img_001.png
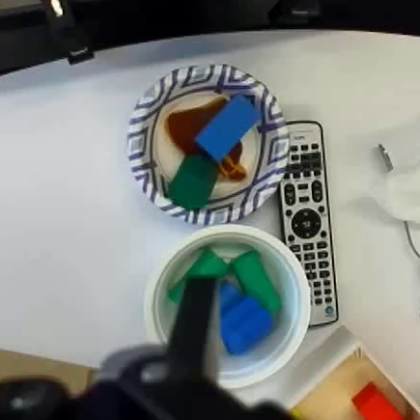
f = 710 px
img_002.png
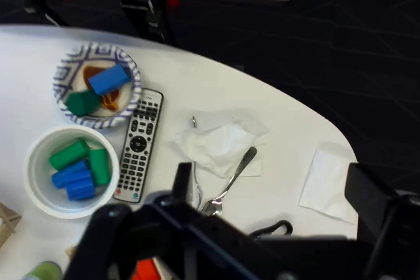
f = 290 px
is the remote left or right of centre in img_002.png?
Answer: Left
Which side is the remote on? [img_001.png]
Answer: Right
